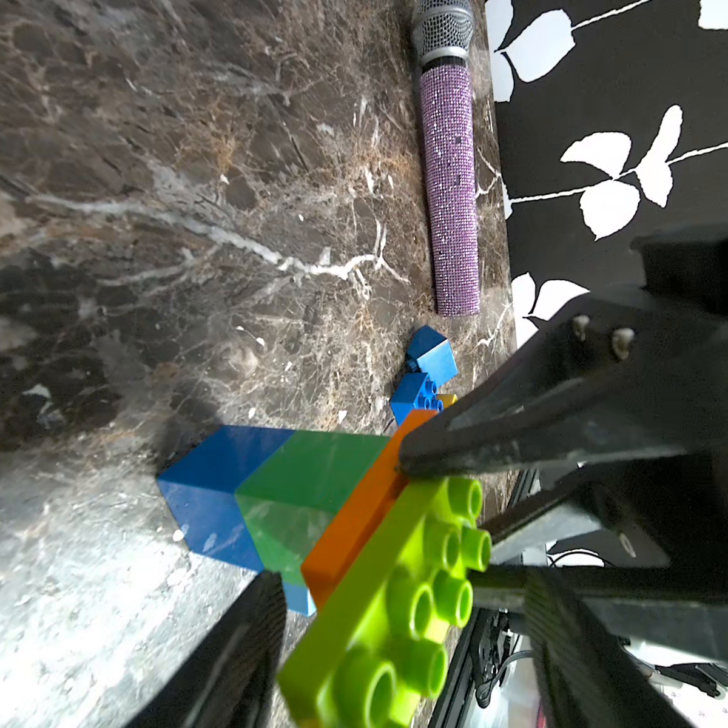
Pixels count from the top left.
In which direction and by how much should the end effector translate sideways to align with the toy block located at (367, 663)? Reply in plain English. Best guess: 5 mm left.
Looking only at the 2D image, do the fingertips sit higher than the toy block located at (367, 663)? Yes.
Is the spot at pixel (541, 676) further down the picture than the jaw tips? Yes.
